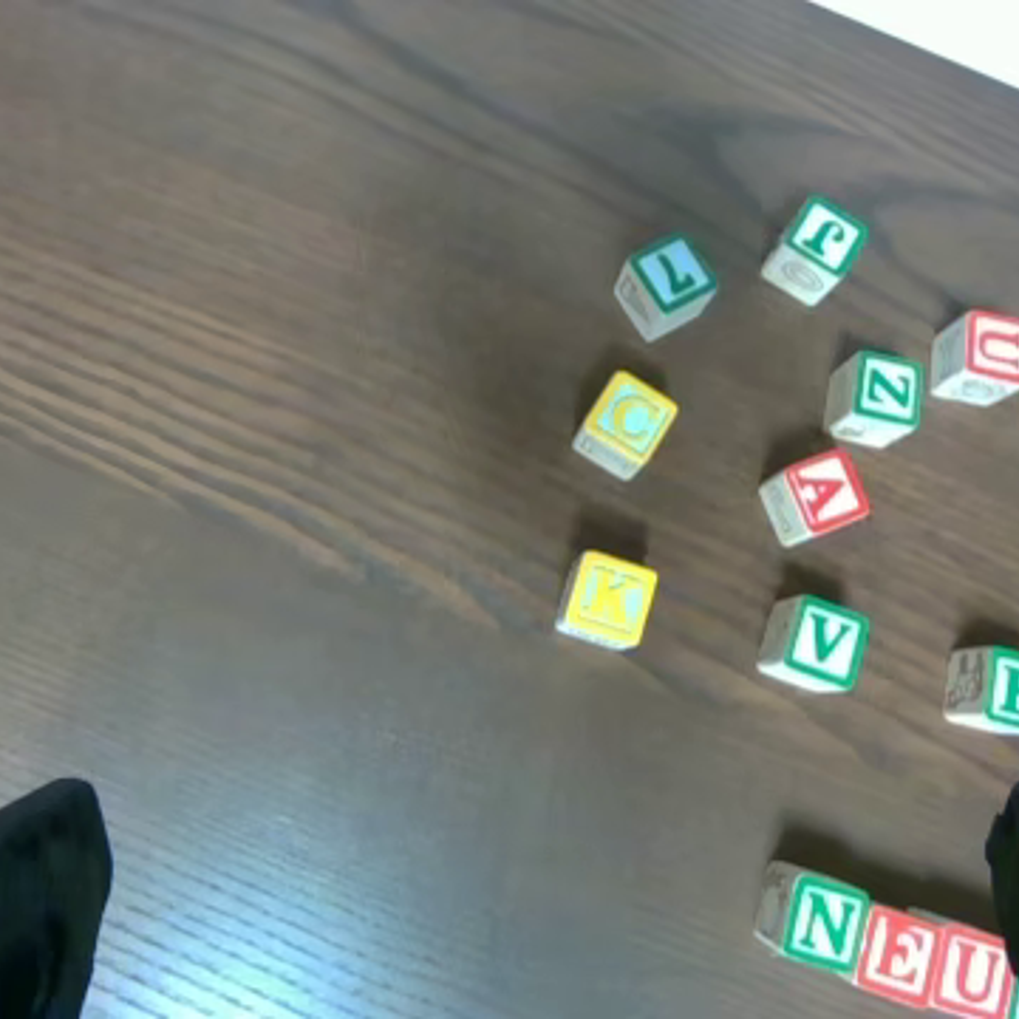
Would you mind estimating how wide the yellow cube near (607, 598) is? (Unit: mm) 32 millimetres.
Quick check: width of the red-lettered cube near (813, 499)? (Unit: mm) 40 millimetres.
